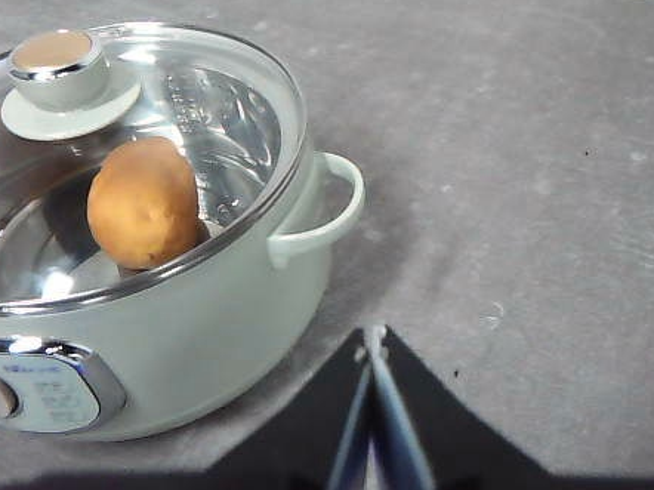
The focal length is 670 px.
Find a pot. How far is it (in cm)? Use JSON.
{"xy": [37, 336], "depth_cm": 30.1}
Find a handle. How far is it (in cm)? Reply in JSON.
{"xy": [296, 243], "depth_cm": 33.3}
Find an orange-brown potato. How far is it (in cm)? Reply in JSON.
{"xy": [145, 224], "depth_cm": 38.2}
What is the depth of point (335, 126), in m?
0.59
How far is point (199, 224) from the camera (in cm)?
41.5
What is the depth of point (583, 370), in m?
0.41
